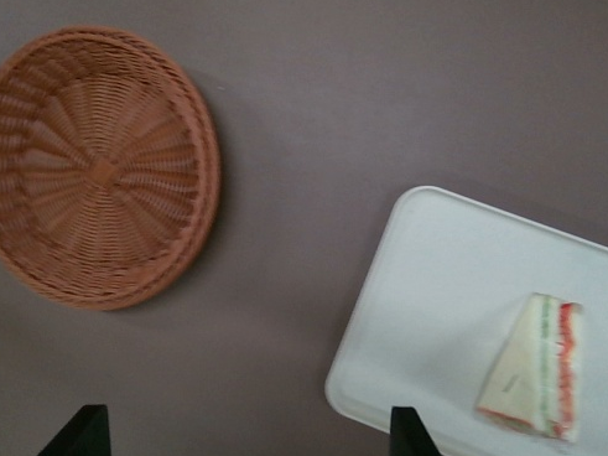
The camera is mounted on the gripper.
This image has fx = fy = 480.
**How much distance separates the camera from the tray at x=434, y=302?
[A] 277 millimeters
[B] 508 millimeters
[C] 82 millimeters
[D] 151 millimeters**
[B]

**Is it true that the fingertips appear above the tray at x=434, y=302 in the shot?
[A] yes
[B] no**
[B]

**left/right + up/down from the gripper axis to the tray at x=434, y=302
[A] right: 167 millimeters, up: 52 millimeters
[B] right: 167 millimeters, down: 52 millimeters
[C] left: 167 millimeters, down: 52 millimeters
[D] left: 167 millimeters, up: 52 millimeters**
[B]

